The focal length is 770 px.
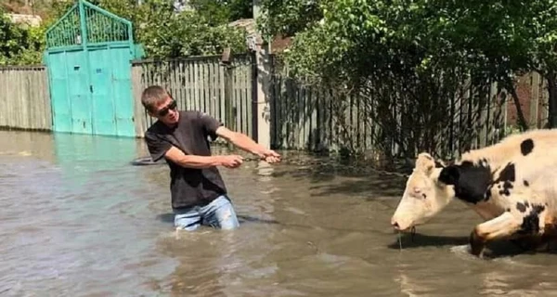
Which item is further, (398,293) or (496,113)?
(496,113)

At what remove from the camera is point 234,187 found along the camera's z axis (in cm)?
1101

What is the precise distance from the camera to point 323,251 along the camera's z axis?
6.97m

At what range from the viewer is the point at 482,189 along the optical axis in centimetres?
657

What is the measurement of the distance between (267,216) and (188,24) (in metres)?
11.0

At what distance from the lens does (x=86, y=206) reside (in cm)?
991

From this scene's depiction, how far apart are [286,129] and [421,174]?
8.56 metres

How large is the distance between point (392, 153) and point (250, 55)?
420 cm

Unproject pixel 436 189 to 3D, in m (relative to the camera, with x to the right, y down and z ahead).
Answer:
(1.39, 0.36, 6.79)

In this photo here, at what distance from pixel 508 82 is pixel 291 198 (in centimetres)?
324

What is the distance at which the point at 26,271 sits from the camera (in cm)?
677

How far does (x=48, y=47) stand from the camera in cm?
2283

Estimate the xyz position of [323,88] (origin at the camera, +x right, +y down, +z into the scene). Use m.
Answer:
(0.78, -1.04, 13.48)

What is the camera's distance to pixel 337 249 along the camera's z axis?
707cm

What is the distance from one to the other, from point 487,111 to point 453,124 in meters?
0.57

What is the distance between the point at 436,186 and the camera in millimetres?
6781

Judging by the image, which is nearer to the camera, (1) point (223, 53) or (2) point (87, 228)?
(2) point (87, 228)

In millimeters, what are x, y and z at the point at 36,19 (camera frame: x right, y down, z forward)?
(-12925, -6922, 41406)

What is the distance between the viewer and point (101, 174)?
508 inches

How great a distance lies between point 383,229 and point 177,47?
12.1 m

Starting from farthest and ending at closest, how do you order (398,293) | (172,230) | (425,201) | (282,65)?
1. (282,65)
2. (172,230)
3. (425,201)
4. (398,293)

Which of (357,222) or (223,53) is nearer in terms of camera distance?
(357,222)

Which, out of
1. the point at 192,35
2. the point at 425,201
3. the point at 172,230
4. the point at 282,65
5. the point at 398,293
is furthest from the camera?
the point at 192,35
